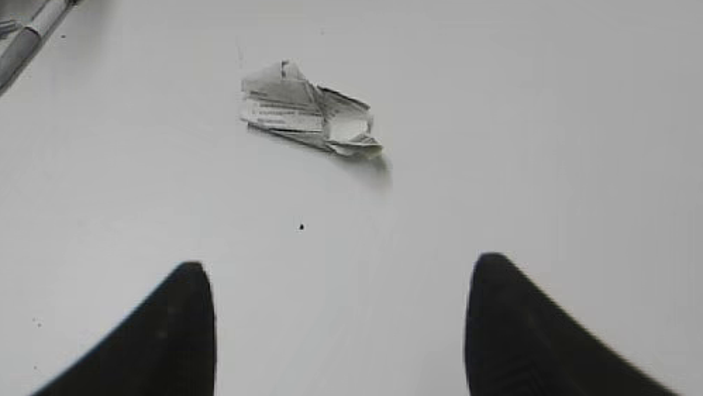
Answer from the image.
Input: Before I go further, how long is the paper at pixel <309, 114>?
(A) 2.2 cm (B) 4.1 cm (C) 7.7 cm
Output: (C) 7.7 cm
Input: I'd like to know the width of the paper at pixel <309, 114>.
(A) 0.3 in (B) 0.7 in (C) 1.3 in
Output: (C) 1.3 in
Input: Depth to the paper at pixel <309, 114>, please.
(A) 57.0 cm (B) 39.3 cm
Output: (B) 39.3 cm
